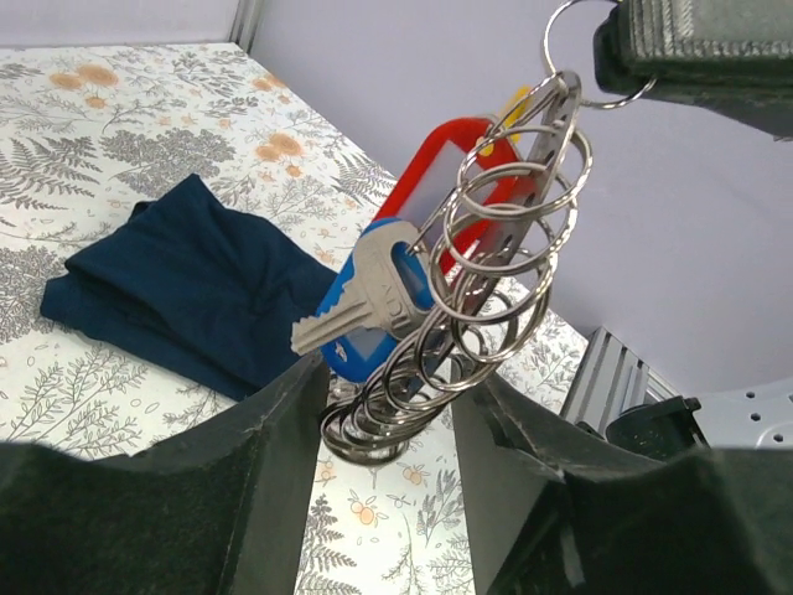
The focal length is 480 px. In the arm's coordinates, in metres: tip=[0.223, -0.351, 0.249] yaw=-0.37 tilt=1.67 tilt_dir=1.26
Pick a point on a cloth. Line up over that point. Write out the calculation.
Cloth: at (186, 285)
Where the gripper would land: (387, 364)
Error right in the picture ≈ -0.083 m
Error up in the picture ≈ 0.192 m
Picture right, in the arm's axes = (cos(yaw), sin(yaw)) = (cos(-0.37), sin(-0.37)) = (0.932, -0.362)
Picture up, in the arm's axes = (-sin(yaw), cos(yaw)) = (0.362, 0.932)
Move = error right × picture right + error up × picture up = -0.083 × (0.932, -0.362) + 0.192 × (0.362, 0.932) = (-0.008, 0.209) m
New position = tip + move = (0.223, -0.351) + (-0.008, 0.209) = (0.215, -0.142) m
Distance to move = √((-0.008)² + 0.209²) = 0.209 m
Lined up already (within 0.02 m)? 0.209 ≥ 0.02, so no
